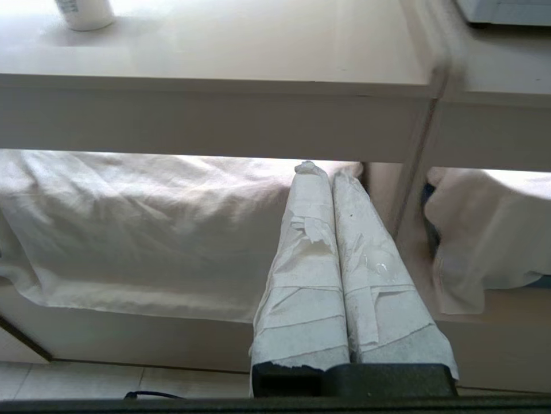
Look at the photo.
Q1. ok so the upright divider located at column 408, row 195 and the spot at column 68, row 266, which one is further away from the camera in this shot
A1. spot at column 68, row 266

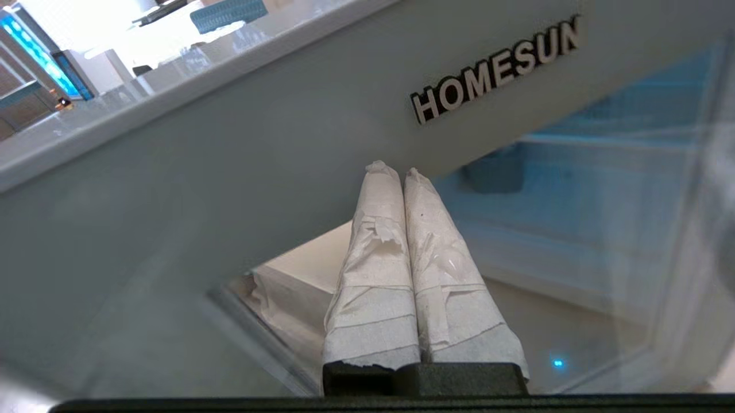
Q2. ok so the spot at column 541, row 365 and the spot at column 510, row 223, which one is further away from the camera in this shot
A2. spot at column 510, row 223

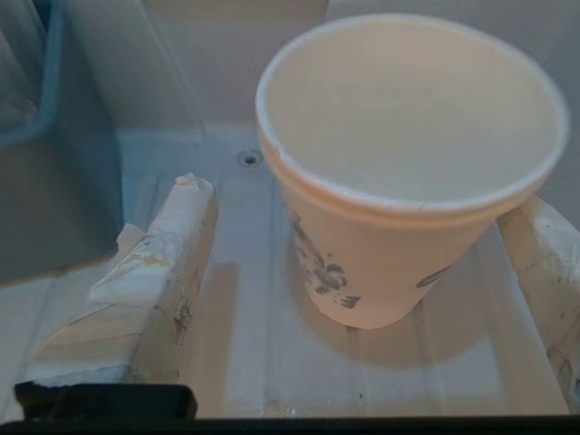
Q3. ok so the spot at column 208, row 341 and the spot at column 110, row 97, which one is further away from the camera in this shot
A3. spot at column 110, row 97

